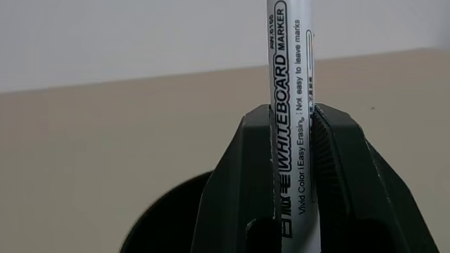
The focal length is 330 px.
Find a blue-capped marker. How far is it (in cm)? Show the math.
Position in the image: (288, 52)
Edge pixels: (270, 104), (313, 102)
Apparent span = √((313 − 270)² + (104 − 102)²) = 43 px
Actual span ≈ 1.2 cm
Depth = focal length × actual span / apparent span = 330 × 1.2 / 43 = 9.2 cm
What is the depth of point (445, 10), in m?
0.806
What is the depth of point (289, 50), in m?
0.088
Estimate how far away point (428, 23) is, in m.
0.806
